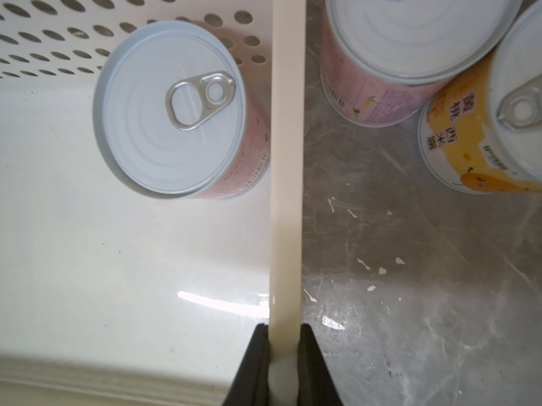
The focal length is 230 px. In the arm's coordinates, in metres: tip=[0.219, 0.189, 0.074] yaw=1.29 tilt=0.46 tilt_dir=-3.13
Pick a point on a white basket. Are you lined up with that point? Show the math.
White basket: at (73, 261)
Going straight down, the gripper lands at: (280, 336)
Error right in the picture ≈ -0.177 m
Error up in the picture ≈ 0.005 m
Picture right, in the arm's axes = (cos(yaw), sin(yaw)) = (cos(1.29), sin(1.29)) = (0.277, 0.961)
Picture up, in the arm's axes = (-sin(yaw), cos(yaw)) = (-0.961, 0.277)
Move = error right × picture right + error up × picture up = -0.177 × (0.277, 0.961) + 0.005 × (-0.961, 0.277) = (-0.054, -0.169) m
New position = tip + move = (0.219, 0.189) + (-0.054, -0.169) = (0.165, 0.020) m
Length of the move = √((-0.054)² + (-0.169)²) = 0.177 m
Lined up (within 0.02 m)? 0.177 ≥ 0.02, so no
